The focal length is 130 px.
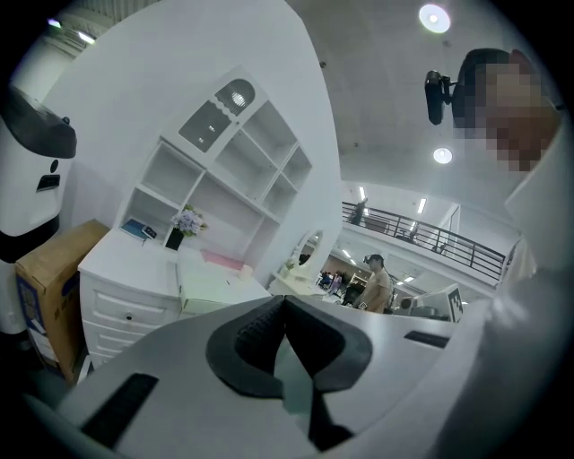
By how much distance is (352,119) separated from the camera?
3.367m

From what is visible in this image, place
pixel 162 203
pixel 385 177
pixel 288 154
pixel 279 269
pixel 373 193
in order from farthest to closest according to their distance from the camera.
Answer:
pixel 373 193, pixel 385 177, pixel 279 269, pixel 288 154, pixel 162 203

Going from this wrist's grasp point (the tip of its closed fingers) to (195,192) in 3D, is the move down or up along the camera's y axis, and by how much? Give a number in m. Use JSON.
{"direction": "up", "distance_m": 0.315}

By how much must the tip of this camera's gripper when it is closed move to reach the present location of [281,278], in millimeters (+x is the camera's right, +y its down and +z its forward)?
(-33, 516, 1431)

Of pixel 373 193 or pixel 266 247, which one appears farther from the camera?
pixel 373 193

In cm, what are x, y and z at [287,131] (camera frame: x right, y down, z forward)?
(3.2, -75.8, 90.2)

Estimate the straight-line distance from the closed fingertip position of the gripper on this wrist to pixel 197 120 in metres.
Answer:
0.838

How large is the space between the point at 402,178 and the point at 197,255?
18.668 feet

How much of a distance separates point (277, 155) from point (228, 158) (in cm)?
39.4

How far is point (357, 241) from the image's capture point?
13.816 feet

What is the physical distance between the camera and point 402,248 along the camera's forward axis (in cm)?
321.4

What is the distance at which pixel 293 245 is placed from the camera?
1.706m

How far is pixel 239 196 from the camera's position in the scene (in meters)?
0.922

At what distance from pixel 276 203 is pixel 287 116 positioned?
853 mm

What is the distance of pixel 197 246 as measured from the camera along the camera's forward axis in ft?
3.050

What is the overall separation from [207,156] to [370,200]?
17.556 feet

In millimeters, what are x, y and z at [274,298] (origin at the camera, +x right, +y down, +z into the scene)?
(-7, 54, 100)

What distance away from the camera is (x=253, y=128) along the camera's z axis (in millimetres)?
908

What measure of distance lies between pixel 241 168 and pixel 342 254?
5132 mm

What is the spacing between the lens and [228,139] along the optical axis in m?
0.634

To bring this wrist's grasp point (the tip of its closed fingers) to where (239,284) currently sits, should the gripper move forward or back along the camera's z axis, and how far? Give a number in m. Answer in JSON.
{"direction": "forward", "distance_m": 0.699}

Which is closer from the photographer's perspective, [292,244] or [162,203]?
[162,203]

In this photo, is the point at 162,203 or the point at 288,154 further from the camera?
the point at 288,154

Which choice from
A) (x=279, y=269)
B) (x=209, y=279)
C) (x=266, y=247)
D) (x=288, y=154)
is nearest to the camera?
(x=209, y=279)

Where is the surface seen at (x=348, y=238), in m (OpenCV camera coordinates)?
(2.225, 0.272, 4.356)

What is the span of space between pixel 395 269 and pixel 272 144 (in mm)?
4885

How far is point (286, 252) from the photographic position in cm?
165.3
